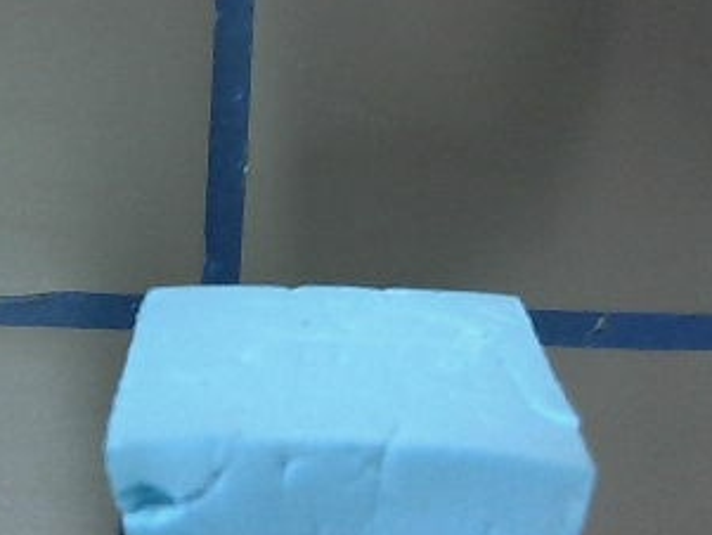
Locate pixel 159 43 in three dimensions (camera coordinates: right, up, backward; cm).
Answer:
(-5.0, 5.7, -27.4)

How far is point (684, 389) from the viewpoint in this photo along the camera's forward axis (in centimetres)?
31.3

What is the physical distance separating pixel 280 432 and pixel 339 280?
0.543 feet

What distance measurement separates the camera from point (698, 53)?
29.2 cm

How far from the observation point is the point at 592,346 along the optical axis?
30.7 centimetres

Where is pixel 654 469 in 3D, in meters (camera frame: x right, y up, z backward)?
(0.082, -0.055, -0.318)

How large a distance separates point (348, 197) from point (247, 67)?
0.044m

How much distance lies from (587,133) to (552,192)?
0.059 ft

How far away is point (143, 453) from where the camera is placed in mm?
129

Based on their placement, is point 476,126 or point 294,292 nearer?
point 294,292

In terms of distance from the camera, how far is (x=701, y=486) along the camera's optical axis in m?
0.320

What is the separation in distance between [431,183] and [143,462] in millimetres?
174

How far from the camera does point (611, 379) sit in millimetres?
310

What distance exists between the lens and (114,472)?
0.130 m

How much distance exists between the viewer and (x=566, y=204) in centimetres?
29.7

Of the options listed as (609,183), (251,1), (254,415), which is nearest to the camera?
(254,415)

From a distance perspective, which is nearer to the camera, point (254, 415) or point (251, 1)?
point (254, 415)

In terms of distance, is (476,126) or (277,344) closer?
(277,344)

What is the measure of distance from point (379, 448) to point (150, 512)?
0.093 feet

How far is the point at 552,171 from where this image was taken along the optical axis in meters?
0.295

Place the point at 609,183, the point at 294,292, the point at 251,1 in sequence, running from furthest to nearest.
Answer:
the point at 609,183 > the point at 251,1 > the point at 294,292

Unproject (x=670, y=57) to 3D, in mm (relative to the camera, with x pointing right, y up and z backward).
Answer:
(82, 55, -291)
